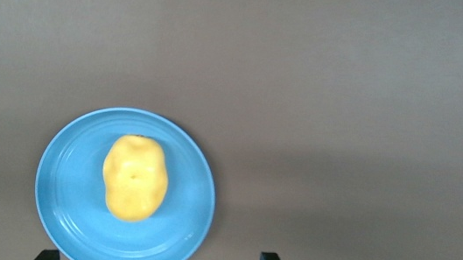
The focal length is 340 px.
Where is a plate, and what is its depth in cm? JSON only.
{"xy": [117, 249], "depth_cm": 40.0}
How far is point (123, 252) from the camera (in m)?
0.400
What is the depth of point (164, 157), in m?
0.377
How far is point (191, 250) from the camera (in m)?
0.386
